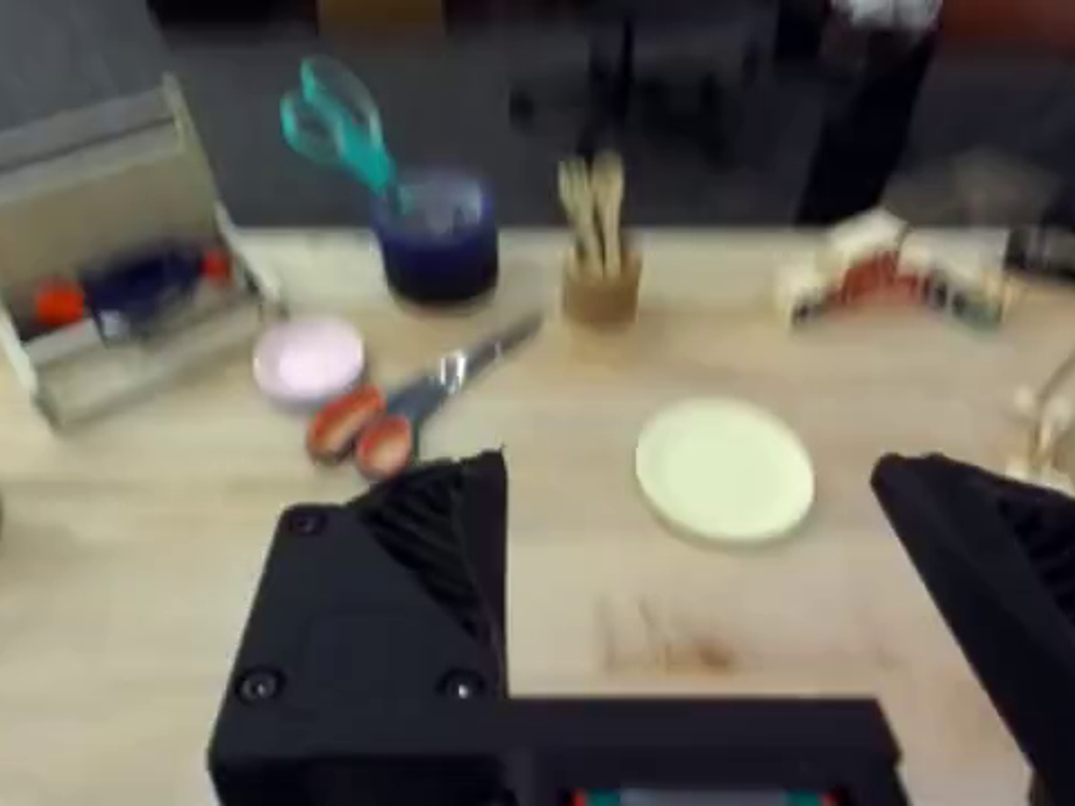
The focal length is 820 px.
Width of the cream plate at x=726, y=473 greater than 2 in?
Answer: Yes.
